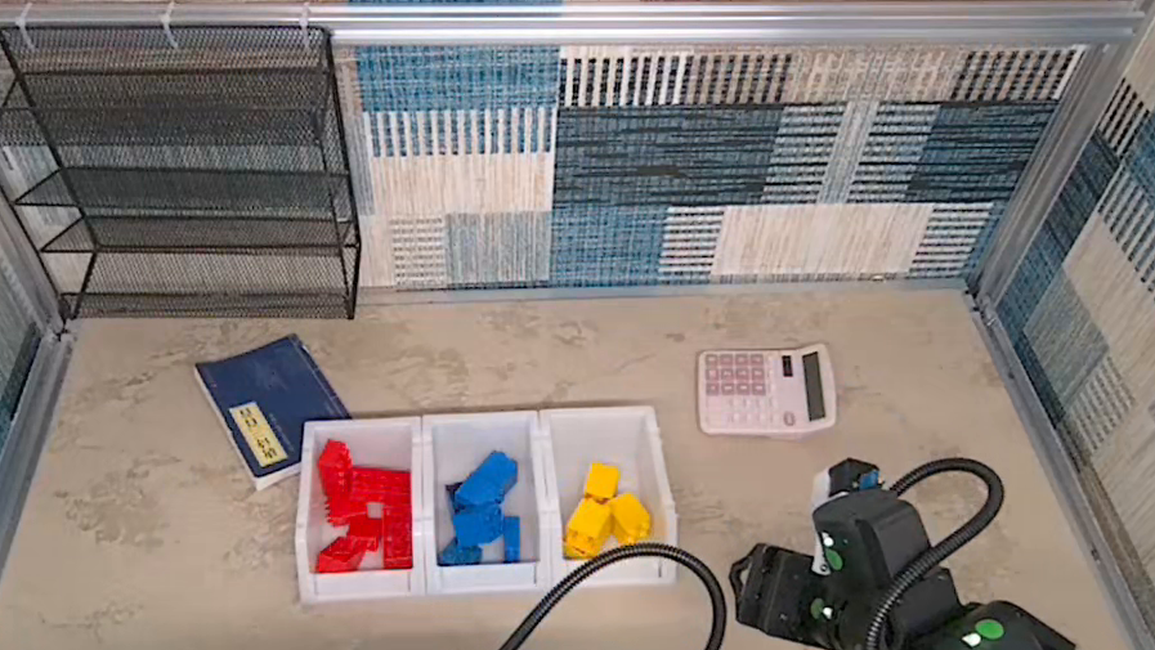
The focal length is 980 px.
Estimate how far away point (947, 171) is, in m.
1.14
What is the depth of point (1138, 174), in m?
0.98
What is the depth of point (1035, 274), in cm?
117.1
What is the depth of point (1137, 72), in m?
0.98
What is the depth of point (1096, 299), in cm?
105.6
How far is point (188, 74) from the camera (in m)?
1.02
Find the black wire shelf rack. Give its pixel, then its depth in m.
(157, 170), 1.114 m
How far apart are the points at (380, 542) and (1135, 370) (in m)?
0.79
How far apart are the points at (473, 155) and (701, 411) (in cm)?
39.0
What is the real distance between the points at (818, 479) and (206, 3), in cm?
71.8
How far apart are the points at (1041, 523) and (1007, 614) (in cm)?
49.9
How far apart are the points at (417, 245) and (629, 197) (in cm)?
26.4
